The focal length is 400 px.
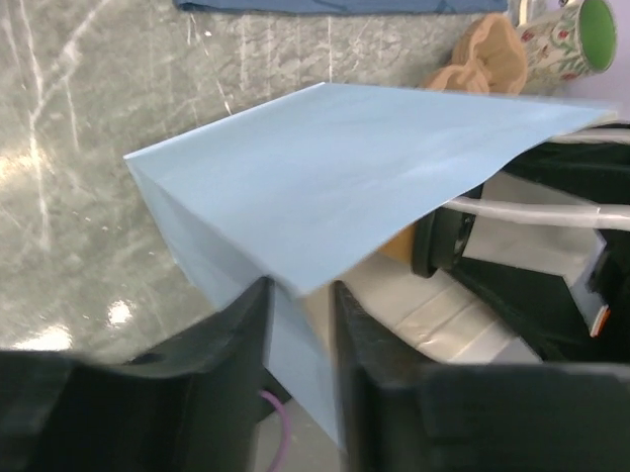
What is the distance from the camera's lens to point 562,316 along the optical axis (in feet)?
0.70

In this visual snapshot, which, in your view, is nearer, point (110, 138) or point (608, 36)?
point (110, 138)

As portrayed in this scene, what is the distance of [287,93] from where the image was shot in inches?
16.85

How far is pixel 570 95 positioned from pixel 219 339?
0.83 metres

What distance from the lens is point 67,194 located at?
332 millimetres

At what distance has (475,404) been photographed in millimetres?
31

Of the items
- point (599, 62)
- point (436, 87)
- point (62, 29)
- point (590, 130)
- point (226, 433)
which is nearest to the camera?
point (226, 433)

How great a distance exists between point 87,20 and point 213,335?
362mm

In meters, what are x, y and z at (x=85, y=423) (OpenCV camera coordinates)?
(-0.021, 0.018, 0.036)

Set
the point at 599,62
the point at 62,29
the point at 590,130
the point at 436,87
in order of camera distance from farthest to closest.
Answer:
the point at 599,62 → the point at 436,87 → the point at 62,29 → the point at 590,130

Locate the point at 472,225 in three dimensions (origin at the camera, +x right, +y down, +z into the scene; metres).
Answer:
(0.100, -0.006, 0.250)

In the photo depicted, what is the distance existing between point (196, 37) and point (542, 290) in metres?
0.36

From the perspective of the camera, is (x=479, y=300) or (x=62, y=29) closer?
(x=479, y=300)

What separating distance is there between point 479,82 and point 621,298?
14.62 inches

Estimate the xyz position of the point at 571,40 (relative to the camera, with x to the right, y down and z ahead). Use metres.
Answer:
(0.339, -0.258, 0.518)

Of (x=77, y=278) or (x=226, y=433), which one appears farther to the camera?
(x=77, y=278)

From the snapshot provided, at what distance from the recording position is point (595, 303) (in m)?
0.21

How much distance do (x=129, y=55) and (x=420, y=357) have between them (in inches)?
14.88

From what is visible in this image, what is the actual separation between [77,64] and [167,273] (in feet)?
0.64

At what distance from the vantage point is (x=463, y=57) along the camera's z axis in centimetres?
48.0

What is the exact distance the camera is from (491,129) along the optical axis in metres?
0.20

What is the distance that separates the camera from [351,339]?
0.291 feet

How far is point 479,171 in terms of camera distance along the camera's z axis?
6.66 inches
